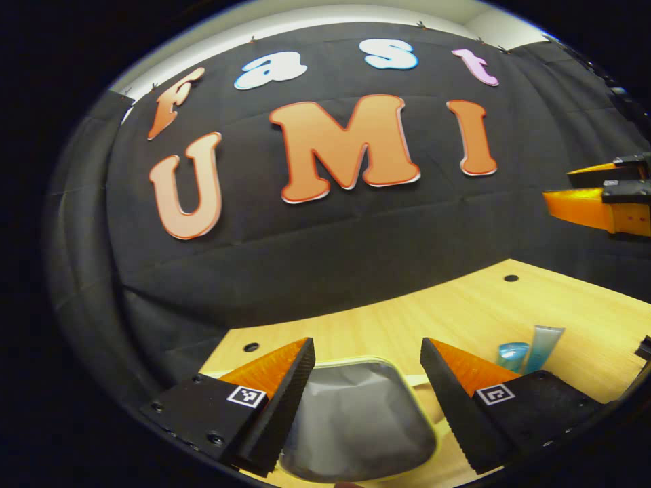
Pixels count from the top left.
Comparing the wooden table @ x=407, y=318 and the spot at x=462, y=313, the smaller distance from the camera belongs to the spot at x=462, y=313.
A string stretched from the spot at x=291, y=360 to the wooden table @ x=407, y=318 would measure 53 centimeters.
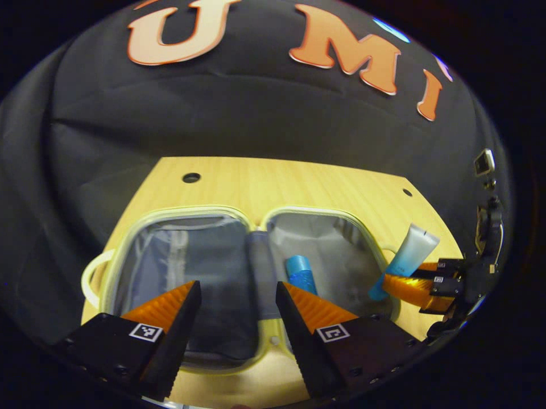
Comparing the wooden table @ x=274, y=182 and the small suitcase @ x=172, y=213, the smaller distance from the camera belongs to the small suitcase.
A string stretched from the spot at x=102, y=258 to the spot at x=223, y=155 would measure 52 centimeters.
